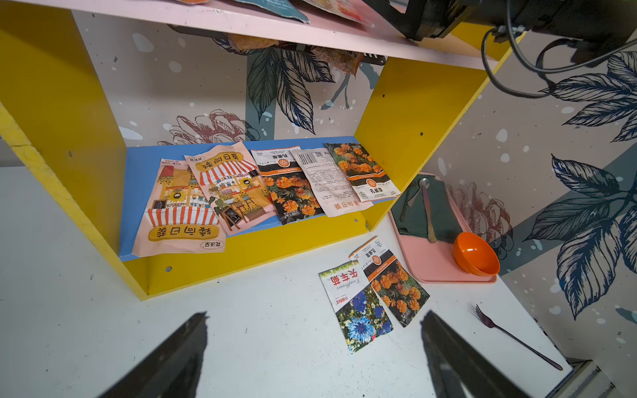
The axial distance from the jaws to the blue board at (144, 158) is 30.3 centimetres.
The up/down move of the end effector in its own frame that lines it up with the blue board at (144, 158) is 3.2 centimetres down.
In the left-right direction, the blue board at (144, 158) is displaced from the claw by 28.8 centimetres to the left.
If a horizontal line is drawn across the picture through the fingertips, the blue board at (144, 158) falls above it.
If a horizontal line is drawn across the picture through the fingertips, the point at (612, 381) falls below it.
